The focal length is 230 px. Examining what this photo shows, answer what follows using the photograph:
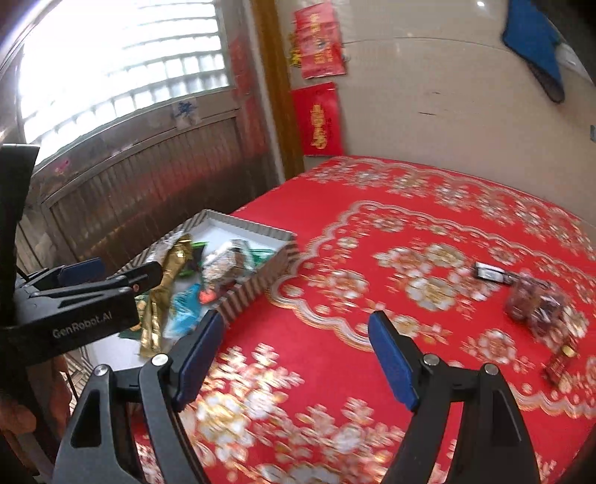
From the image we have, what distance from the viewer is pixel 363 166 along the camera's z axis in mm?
587

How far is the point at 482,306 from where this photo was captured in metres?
0.19

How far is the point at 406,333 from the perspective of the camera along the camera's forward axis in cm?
19.8

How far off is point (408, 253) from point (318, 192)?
10.19 inches

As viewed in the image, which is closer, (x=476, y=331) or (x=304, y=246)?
(x=476, y=331)

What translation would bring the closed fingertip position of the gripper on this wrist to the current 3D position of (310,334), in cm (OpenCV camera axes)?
(1.4, 4.7, 9.1)

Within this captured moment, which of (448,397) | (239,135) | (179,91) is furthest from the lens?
(239,135)

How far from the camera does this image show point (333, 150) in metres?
0.72

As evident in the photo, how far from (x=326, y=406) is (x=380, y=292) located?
0.14 m

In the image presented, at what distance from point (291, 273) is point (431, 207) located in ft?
0.97

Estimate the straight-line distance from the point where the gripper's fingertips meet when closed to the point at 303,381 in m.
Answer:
0.09

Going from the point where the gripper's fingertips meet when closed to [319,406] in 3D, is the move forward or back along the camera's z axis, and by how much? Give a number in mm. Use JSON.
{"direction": "forward", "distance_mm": 30}

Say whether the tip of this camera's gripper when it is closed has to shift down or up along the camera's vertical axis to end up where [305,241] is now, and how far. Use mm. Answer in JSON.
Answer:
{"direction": "up", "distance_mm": 52}

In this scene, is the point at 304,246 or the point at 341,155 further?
the point at 341,155

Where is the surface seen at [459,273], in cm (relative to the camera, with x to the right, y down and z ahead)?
(21.2, 2.8, 24.1)

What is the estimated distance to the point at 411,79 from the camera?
1.436 feet

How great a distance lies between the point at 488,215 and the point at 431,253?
0.681 ft

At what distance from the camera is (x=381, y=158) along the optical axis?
2.080 ft

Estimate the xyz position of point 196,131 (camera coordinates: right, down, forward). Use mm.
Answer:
(-278, -336, 539)

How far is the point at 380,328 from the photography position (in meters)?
0.10

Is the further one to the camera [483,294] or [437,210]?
[437,210]

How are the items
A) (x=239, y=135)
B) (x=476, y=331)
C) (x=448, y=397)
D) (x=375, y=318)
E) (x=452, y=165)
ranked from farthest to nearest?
(x=239, y=135)
(x=452, y=165)
(x=476, y=331)
(x=375, y=318)
(x=448, y=397)

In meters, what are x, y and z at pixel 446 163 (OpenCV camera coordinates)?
(0.431, -0.250, 0.515)

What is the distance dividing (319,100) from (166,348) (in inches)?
30.83

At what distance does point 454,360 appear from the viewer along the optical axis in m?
0.16

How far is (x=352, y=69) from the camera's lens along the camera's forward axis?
51.6 cm

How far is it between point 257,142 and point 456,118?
0.63m
